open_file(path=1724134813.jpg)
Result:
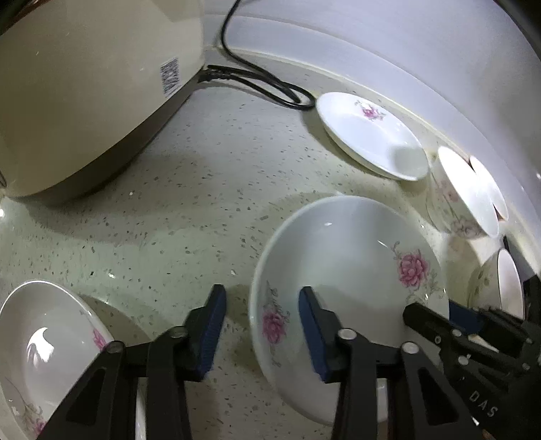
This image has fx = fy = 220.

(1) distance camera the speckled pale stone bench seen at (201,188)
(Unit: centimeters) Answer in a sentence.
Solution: The speckled pale stone bench seen at (201,188) has a depth from the camera of 15.4 centimetres.
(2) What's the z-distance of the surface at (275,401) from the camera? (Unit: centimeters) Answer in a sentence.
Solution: The scene depth at the surface at (275,401) is 9.5 centimetres.
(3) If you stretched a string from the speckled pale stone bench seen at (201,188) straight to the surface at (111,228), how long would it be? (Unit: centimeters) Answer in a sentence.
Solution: The vector from the speckled pale stone bench seen at (201,188) to the surface at (111,228) has a length of 7.4 centimetres.
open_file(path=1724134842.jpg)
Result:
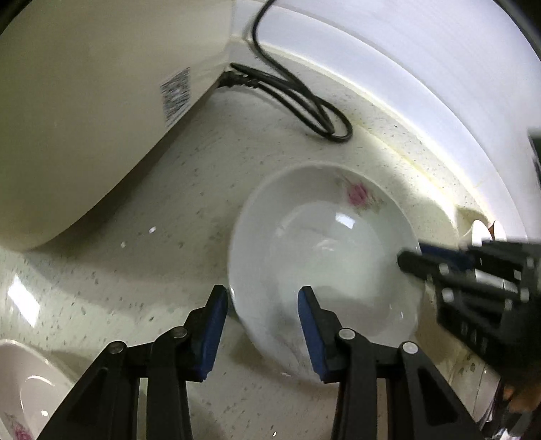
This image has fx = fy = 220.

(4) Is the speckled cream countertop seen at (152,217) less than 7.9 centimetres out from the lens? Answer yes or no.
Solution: no
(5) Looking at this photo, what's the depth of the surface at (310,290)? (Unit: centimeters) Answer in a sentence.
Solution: The picture puts the surface at (310,290) at a depth of 10.5 centimetres.
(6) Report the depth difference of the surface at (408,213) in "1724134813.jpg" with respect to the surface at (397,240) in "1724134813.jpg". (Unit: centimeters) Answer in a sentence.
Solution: The distance from the camera to the surface at (408,213) in "1724134813.jpg" minus the distance to the surface at (397,240) in "1724134813.jpg" comes out to 4.4 centimetres.
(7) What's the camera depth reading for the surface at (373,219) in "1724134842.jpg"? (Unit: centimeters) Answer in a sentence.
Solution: From the look of it, the surface at (373,219) in "1724134842.jpg" is 14.4 centimetres from the camera.
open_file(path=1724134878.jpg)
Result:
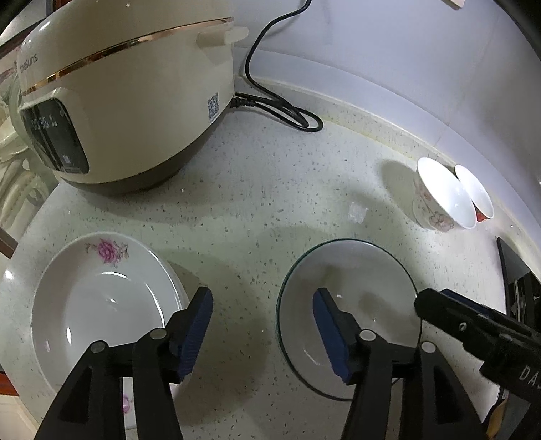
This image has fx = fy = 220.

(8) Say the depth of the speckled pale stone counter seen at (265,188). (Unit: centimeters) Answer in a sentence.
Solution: The speckled pale stone counter seen at (265,188) lies at roughly 20.9 centimetres from the camera.
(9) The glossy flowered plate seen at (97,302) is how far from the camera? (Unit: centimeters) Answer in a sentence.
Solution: In camera coordinates, the glossy flowered plate seen at (97,302) has a depth of 11.7 centimetres.
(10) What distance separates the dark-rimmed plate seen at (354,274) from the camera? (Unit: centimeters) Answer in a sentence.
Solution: From where the picture was taken, the dark-rimmed plate seen at (354,274) is about 14.3 centimetres away.
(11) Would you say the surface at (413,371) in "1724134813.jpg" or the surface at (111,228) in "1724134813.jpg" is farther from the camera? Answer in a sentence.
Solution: Between the surface at (111,228) in "1724134813.jpg" and the surface at (413,371) in "1724134813.jpg", the one that lies farther from the camera is the surface at (111,228) in "1724134813.jpg".
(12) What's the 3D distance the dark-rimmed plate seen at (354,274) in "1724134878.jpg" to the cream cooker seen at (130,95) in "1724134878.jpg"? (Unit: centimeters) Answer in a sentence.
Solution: Between the dark-rimmed plate seen at (354,274) in "1724134878.jpg" and the cream cooker seen at (130,95) in "1724134878.jpg", the distance is 19.5 centimetres.
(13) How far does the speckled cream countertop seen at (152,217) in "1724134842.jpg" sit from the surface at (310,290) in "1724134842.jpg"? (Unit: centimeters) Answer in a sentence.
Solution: The distance from the surface at (310,290) in "1724134842.jpg" to the speckled cream countertop seen at (152,217) in "1724134842.jpg" is 10.1 centimetres.
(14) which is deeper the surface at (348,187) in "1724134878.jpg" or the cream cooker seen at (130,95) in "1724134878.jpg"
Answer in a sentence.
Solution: Ranking the surface at (348,187) in "1724134878.jpg" and the cream cooker seen at (130,95) in "1724134878.jpg" by depth, the farther comes out as the surface at (348,187) in "1724134878.jpg".
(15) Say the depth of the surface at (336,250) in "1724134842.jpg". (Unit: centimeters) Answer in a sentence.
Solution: Measured from the camera, the surface at (336,250) in "1724134842.jpg" is 13.8 centimetres away.
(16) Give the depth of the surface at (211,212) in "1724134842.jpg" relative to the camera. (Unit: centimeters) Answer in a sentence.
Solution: The range from the camera to the surface at (211,212) in "1724134842.jpg" is 13.0 centimetres.
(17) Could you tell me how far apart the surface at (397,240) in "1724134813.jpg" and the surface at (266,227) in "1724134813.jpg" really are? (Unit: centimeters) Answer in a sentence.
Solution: The segment joining the surface at (397,240) in "1724134813.jpg" and the surface at (266,227) in "1724134813.jpg" has a length of 9.5 centimetres.
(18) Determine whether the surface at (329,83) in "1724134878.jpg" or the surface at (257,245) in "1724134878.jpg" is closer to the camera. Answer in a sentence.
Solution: Between the surface at (329,83) in "1724134878.jpg" and the surface at (257,245) in "1724134878.jpg", the one closer to the camera is the surface at (257,245) in "1724134878.jpg".
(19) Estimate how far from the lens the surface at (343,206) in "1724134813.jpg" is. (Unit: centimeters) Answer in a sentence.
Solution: The range from the camera to the surface at (343,206) in "1724134813.jpg" is 13.8 centimetres.
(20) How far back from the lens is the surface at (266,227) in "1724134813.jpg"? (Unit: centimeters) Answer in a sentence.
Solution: The camera sees the surface at (266,227) in "1724134813.jpg" at a depth of 14.9 centimetres.
